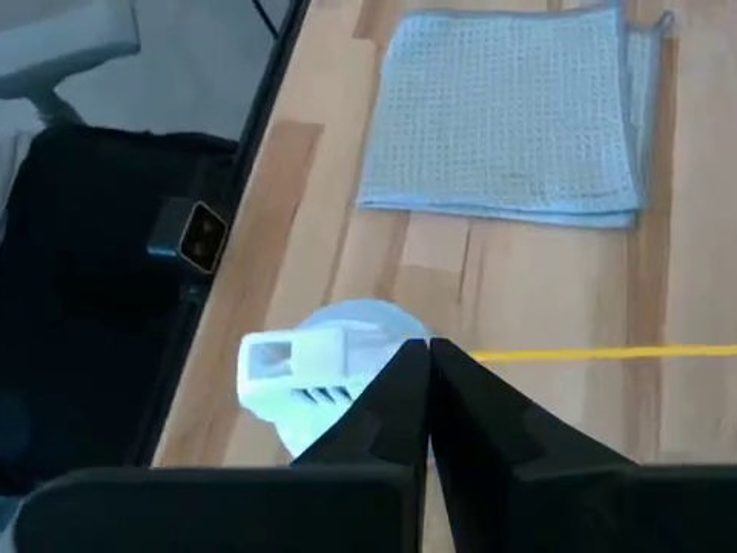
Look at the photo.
The range from the camera to the spot at pixel (518, 291) is 0.35 m.
In camera coordinates, the spot at pixel (551, 404) has a depth of 0.32 m.
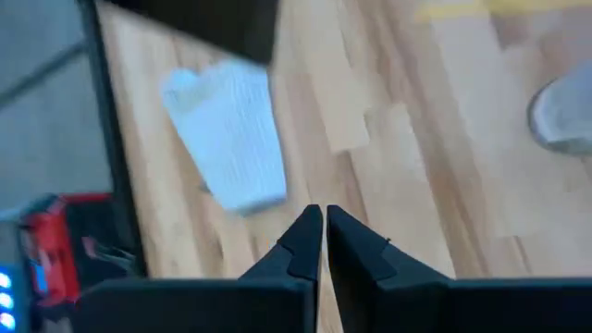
The range from the camera to the spot at pixel (25, 108) is 2.23 m.
In camera coordinates, the spot at pixel (73, 160) has a depth of 2.02 m.
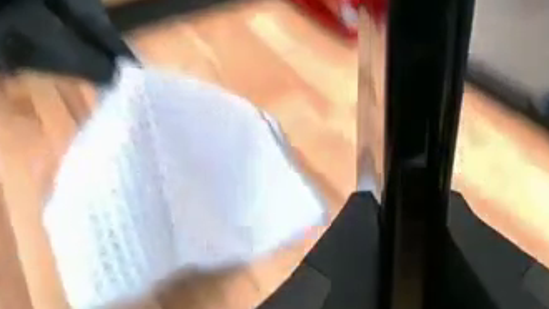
The range from the camera to the spot at pixel (333, 45) is 0.66 m.
In camera coordinates, the spot at pixel (227, 185) has a depth of 0.40 m.
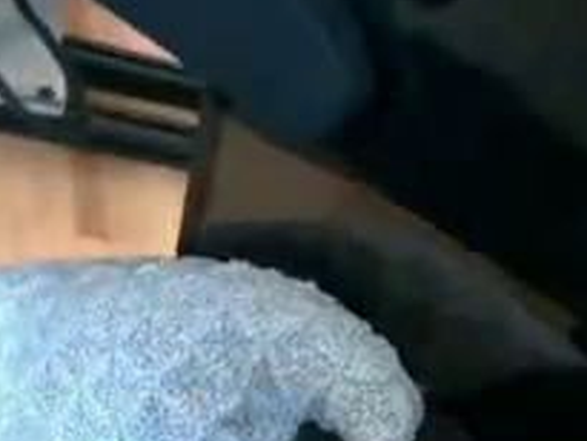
The range from the camera to the spot at pixel (468, 67) is 0.10 m.
In camera coordinates, the spot at pixel (345, 365) has a depth of 0.10 m.
